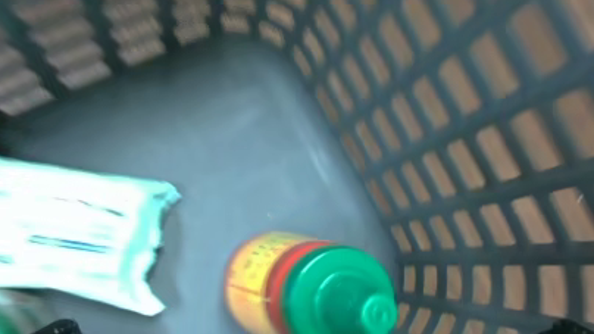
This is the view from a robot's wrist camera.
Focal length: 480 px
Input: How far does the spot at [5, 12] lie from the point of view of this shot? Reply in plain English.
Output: Roughly 21.0 centimetres from the viewpoint.
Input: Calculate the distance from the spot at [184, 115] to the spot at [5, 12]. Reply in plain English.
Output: The distance is about 12.6 centimetres.
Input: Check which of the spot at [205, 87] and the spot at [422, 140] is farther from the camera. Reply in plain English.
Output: The spot at [205, 87] is deeper.
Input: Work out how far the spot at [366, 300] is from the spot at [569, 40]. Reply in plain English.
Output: It comes to 11.0 centimetres.
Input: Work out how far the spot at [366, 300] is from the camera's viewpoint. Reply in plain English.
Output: 15.1 centimetres from the camera.
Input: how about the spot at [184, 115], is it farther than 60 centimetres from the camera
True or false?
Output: False
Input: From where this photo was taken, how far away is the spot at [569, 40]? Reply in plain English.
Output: About 15.6 centimetres.
